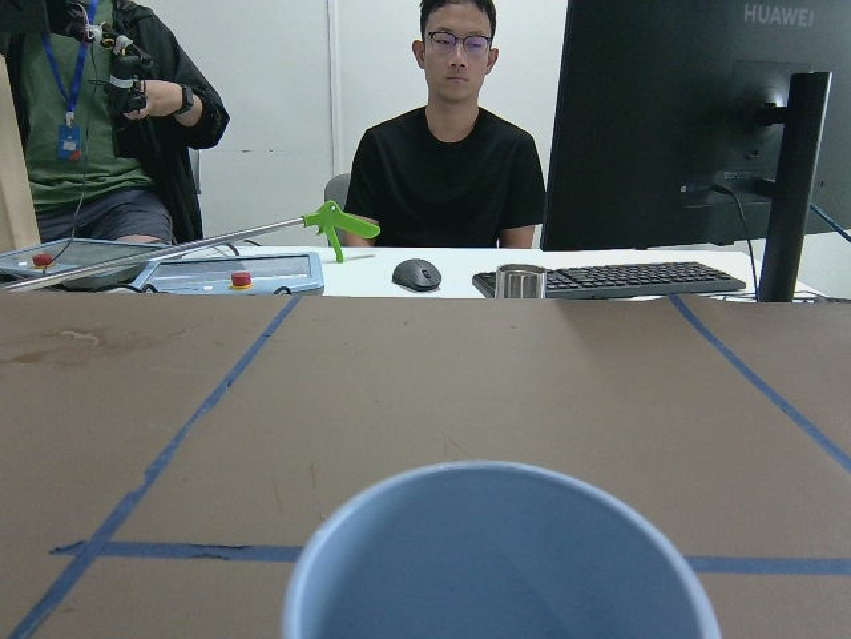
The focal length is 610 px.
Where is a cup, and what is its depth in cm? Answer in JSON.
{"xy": [519, 280], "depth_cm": 68.9}
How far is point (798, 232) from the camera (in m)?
0.707
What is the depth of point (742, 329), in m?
0.574
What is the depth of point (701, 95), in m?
0.704
